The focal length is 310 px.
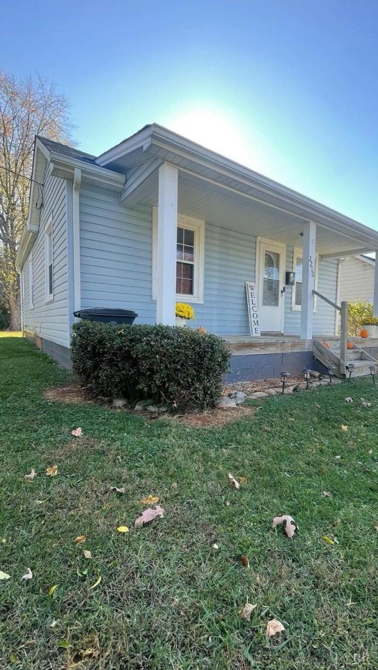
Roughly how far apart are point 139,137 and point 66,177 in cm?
142

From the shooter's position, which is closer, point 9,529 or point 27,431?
point 9,529

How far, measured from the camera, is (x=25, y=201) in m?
19.1

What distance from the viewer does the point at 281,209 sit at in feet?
18.3

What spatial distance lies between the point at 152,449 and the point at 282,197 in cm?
465

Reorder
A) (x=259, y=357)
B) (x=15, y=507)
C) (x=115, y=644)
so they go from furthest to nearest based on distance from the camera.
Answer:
1. (x=259, y=357)
2. (x=15, y=507)
3. (x=115, y=644)

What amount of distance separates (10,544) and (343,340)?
5.47m

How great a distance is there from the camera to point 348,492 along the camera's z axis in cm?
197

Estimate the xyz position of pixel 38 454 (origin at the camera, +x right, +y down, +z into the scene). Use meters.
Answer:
(-1.11, 0.88, 2.26)

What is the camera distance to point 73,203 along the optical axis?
4715 mm

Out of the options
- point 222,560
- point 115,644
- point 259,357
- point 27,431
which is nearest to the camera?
point 115,644

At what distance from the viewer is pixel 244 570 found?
132cm

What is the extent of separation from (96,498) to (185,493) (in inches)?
20.4

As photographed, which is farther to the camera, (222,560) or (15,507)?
(15,507)

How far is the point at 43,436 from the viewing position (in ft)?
8.53

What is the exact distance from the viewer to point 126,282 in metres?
5.42

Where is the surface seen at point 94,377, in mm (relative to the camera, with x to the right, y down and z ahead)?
(-1151, 524, 3758)

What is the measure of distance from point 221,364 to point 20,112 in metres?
21.4

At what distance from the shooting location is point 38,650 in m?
0.98

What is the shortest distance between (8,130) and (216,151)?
19.4 metres

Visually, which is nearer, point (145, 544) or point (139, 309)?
point (145, 544)

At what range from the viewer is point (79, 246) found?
15.9 feet

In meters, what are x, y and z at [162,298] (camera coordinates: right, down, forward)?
(-0.36, -0.49, 4.16)
